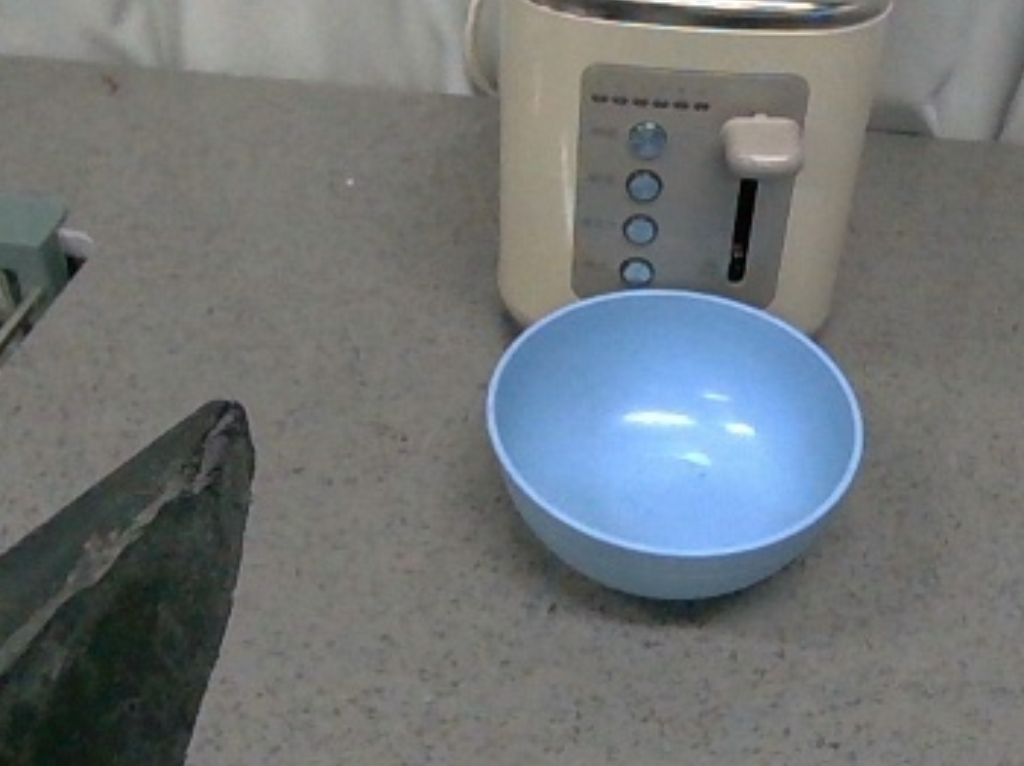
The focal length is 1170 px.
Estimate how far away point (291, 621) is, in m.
0.40
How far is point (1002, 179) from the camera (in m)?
0.70
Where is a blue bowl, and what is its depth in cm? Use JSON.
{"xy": [680, 440], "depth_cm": 47.6}
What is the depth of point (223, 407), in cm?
9.7
